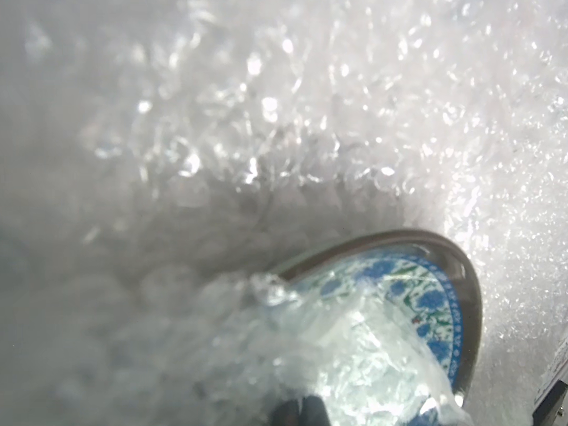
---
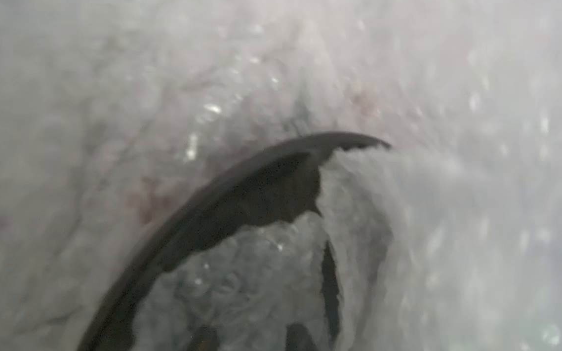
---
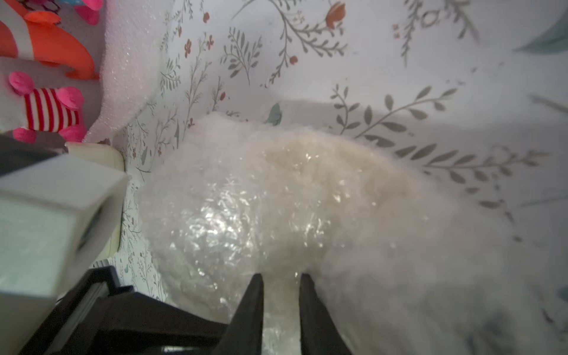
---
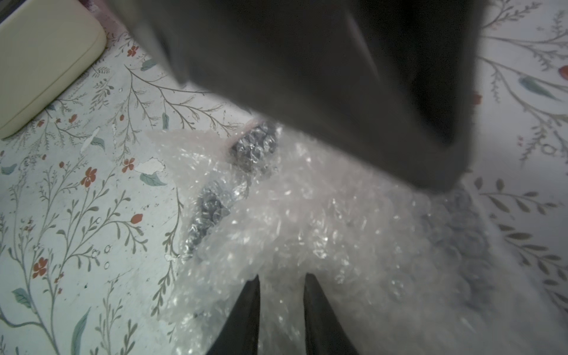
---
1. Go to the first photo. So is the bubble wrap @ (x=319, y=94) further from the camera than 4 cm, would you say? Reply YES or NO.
YES.
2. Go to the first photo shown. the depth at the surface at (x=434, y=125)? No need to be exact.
The camera is 9 cm from the surface at (x=434, y=125).
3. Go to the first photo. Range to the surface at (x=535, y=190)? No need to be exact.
I'd say 15 cm.
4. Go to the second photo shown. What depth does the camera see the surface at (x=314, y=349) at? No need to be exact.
Maybe 8 cm.
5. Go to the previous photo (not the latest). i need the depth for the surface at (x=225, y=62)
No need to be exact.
I'd estimate 17 cm.
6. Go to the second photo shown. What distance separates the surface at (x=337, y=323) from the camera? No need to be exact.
That's 11 cm.
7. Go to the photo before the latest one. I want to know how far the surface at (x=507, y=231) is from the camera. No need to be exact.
It's about 7 cm away.
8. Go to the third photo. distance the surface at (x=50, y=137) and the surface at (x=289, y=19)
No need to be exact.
Roughly 56 cm.
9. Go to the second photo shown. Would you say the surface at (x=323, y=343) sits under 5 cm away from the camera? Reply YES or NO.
NO.
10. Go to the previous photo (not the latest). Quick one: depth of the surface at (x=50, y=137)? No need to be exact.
The surface at (x=50, y=137) sits about 41 cm away.
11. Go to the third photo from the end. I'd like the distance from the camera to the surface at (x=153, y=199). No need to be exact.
Approximately 8 cm.
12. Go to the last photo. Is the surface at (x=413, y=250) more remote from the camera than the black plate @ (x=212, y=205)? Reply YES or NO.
NO.
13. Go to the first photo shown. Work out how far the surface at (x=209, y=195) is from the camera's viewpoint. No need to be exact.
It's roughly 7 cm from the lens.
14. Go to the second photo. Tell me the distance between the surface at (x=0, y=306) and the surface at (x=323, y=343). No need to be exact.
About 9 cm.
